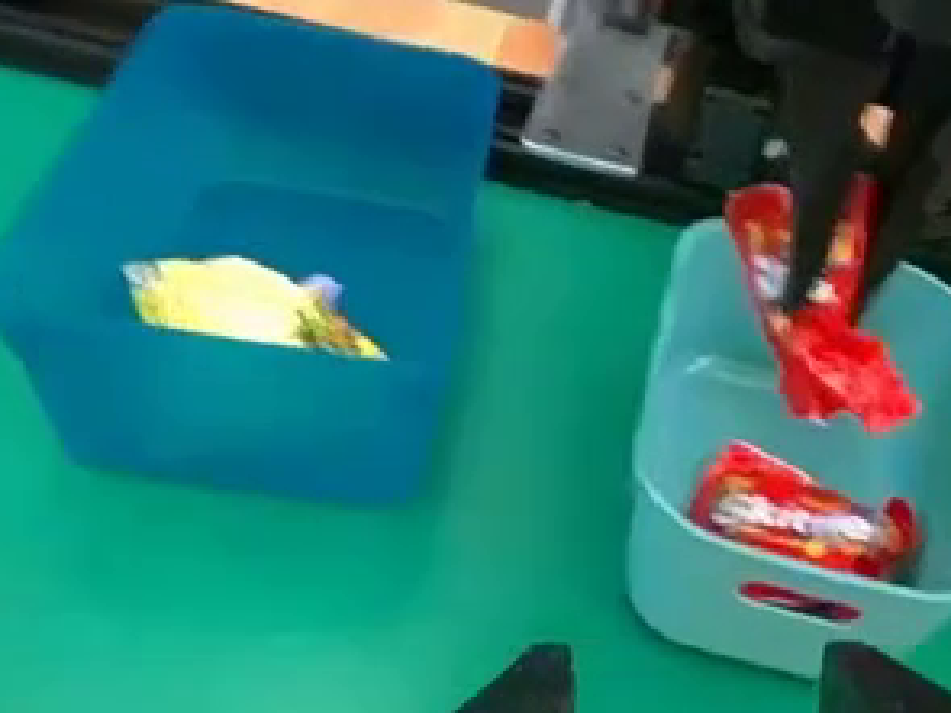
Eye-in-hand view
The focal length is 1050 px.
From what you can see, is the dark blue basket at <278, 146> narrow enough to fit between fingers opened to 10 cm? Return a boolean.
False
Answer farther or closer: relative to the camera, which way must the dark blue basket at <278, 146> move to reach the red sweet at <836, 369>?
closer
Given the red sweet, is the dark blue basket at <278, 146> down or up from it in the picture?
up
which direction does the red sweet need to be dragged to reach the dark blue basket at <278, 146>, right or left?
left
